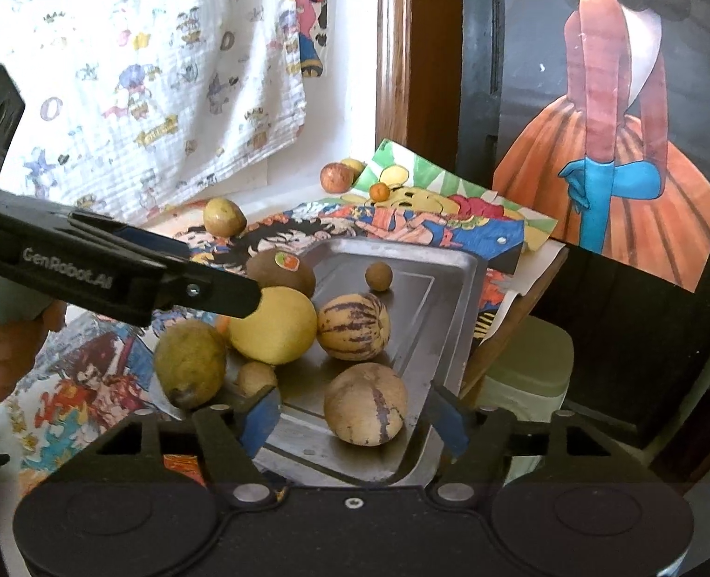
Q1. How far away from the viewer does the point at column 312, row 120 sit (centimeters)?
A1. 64.6 cm

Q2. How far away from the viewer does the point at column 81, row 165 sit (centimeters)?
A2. 34.4 cm

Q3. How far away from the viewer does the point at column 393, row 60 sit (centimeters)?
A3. 58.1 cm

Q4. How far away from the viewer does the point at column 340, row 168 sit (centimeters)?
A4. 65.2 cm

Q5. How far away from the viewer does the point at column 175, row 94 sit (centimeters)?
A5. 40.3 cm

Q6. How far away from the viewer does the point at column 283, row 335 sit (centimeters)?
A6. 22.1 cm

